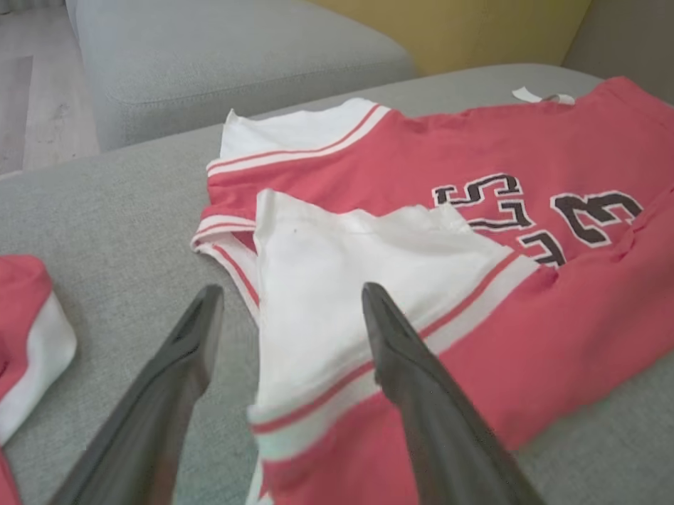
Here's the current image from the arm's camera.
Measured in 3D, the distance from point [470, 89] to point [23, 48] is 232.3 cm.
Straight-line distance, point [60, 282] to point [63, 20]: 279.6 cm.
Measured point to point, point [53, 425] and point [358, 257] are 15.3 cm apart.
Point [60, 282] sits 16.7 cm from the camera.
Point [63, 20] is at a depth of 196.2 cm.
